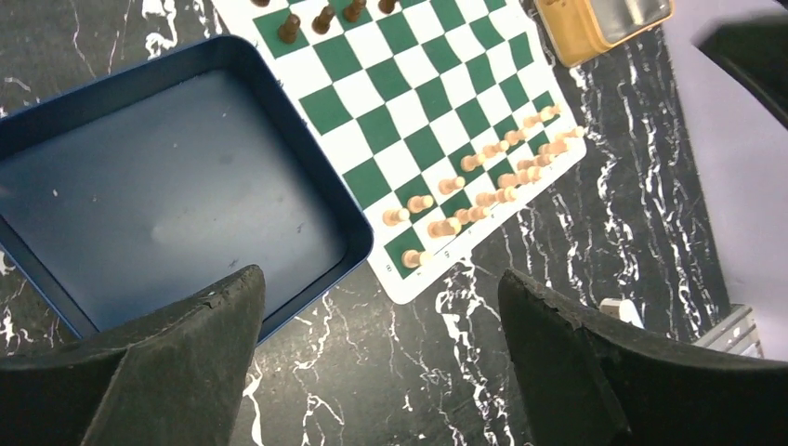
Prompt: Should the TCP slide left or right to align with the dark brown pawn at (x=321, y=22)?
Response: Easy: left.

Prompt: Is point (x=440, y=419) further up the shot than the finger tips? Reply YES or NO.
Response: NO.

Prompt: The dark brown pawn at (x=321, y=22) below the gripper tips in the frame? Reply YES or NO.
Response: NO.

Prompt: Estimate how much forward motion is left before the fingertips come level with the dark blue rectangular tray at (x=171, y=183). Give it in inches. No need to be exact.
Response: Something like 5 inches.

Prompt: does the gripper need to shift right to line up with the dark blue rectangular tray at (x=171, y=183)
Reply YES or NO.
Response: NO

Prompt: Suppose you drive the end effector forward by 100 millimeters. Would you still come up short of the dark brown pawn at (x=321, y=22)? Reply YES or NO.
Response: YES

